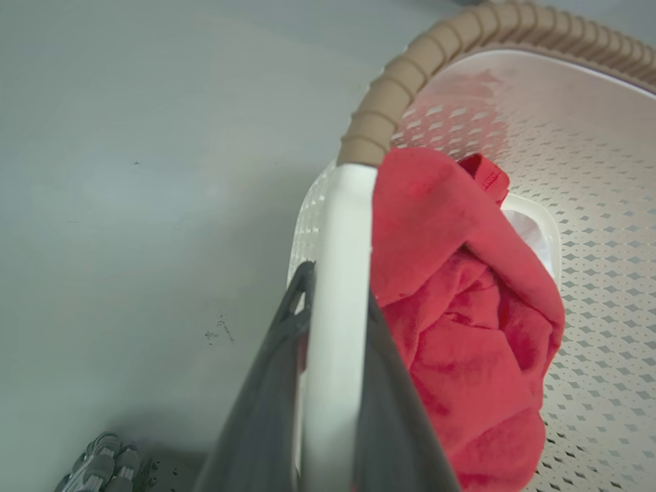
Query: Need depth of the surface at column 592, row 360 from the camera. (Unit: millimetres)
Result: approximately 245 mm
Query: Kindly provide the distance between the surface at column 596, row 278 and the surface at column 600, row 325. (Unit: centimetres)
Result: approximately 3.5 cm
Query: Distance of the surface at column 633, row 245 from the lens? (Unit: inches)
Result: approximately 8.8 in
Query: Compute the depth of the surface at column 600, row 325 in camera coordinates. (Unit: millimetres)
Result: approximately 243 mm
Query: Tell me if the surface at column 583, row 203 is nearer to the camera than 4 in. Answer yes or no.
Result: no
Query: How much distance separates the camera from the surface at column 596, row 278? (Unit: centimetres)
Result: approximately 24.6 cm
